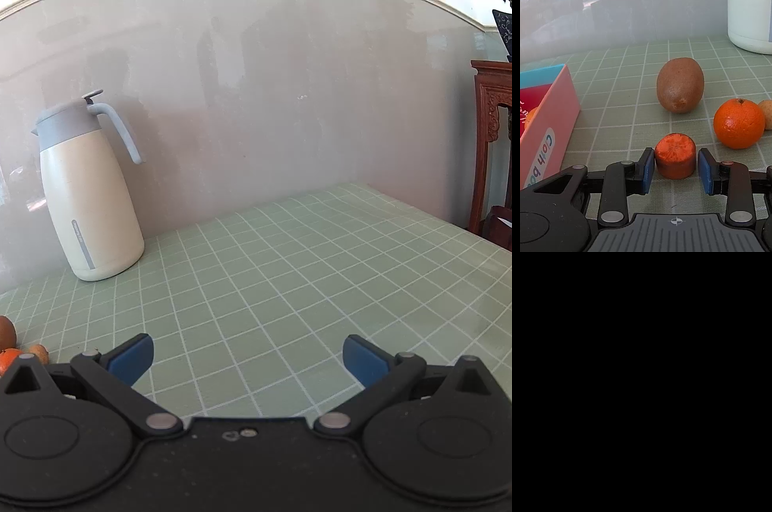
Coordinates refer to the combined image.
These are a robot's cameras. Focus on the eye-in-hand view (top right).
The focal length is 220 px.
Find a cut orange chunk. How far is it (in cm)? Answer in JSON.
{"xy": [675, 159], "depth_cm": 13.5}
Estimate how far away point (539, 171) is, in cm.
12.6
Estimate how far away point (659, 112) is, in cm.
21.9
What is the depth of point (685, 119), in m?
0.207
